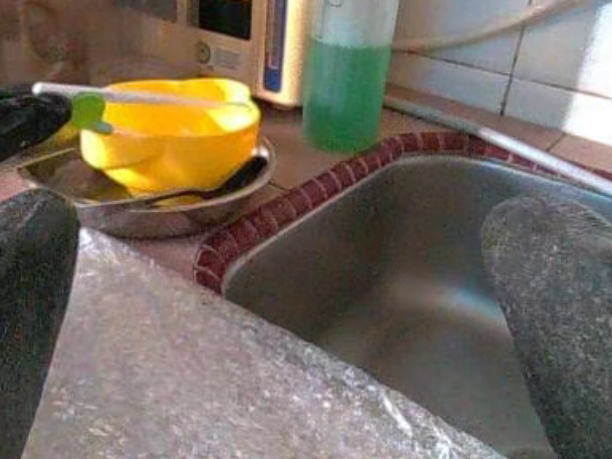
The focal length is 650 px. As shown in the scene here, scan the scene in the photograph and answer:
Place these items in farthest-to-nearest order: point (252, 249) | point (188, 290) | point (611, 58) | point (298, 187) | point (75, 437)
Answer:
point (611, 58) → point (298, 187) → point (252, 249) → point (188, 290) → point (75, 437)

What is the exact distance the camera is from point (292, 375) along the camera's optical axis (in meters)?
0.248

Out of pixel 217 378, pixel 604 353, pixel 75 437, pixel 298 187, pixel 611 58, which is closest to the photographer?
pixel 604 353

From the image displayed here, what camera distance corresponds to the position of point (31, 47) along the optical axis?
475 mm

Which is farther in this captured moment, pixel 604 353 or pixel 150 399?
pixel 150 399

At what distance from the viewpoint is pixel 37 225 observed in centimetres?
8.4

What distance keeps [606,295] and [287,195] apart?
1.147 ft

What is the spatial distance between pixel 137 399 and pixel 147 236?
0.431 feet

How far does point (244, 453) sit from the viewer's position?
216 millimetres

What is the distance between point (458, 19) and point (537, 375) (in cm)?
54.2

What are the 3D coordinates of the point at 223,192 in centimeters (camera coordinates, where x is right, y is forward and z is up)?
(-4.9, 37.3, 2.2)

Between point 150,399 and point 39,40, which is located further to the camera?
point 39,40

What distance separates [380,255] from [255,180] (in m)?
0.188

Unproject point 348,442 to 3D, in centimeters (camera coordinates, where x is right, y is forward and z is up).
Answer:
(1.3, 22.3, -7.0)

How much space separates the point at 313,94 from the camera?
0.475m

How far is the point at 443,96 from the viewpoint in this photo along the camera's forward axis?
24.14 inches

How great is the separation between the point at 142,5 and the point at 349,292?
283 millimetres

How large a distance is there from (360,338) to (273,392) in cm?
29.3

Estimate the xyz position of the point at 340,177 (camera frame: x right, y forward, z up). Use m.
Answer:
(0.023, 0.460, 0.037)

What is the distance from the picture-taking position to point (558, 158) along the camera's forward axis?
0.504 m

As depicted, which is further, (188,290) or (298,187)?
(298,187)

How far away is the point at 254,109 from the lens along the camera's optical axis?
15.27 inches

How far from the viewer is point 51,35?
1.579 ft
